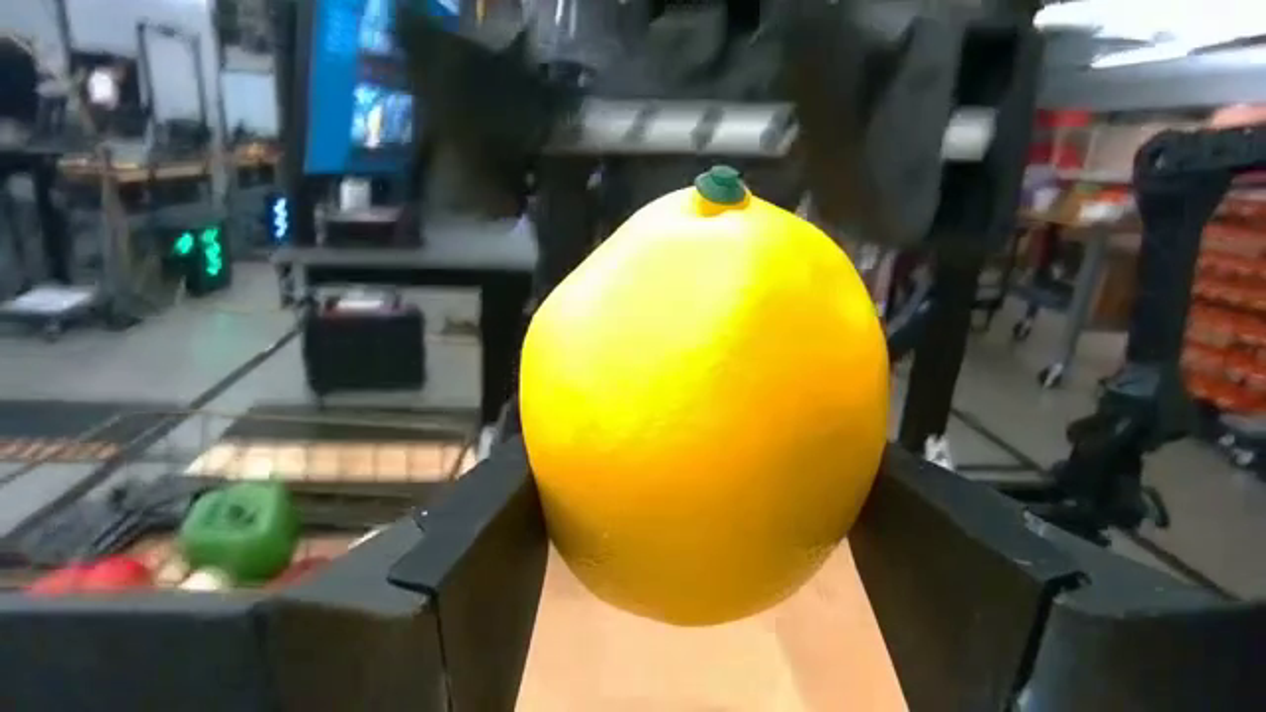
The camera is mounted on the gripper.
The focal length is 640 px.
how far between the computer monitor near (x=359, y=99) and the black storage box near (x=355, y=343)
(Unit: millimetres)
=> The Euclidean distance from the computer monitor near (x=359, y=99) to the black storage box near (x=355, y=343) measures 2113 mm.
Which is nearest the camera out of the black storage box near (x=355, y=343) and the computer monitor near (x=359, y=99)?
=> Of the black storage box near (x=355, y=343) and the computer monitor near (x=359, y=99), nearest the camera position is the computer monitor.
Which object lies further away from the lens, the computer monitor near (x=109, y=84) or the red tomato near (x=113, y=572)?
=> Of the computer monitor near (x=109, y=84) and the red tomato near (x=113, y=572), the more distant from the viewpoint is the computer monitor.
